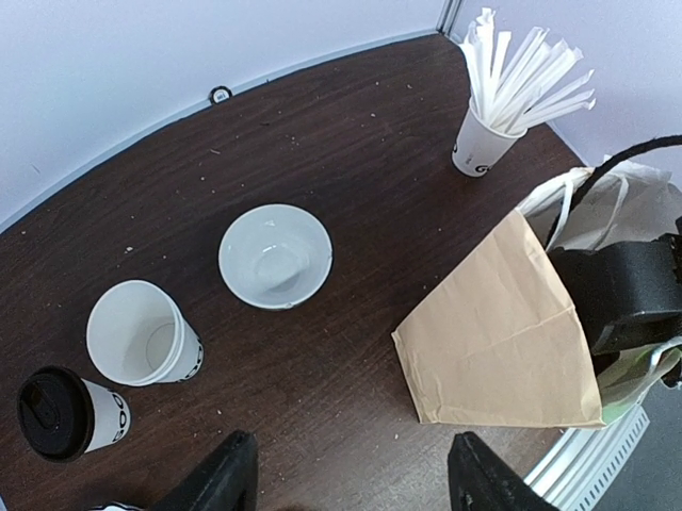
Which of the white bowl at <275, 249> or the paper bag at <493, 351> is nearest the gripper's fingertips?
A: the white bowl B: the paper bag
-> B
Tell me which way, left or right, the TCP should go for the lidless white cup at <143, 345>.
A: left B: right
-> A
Robot, how far forward along the gripper's pointing direction is the lidless white cup at <143, 345> from your fingertips?
A: 197mm B: 371mm C: 55mm D: 104mm
-> A
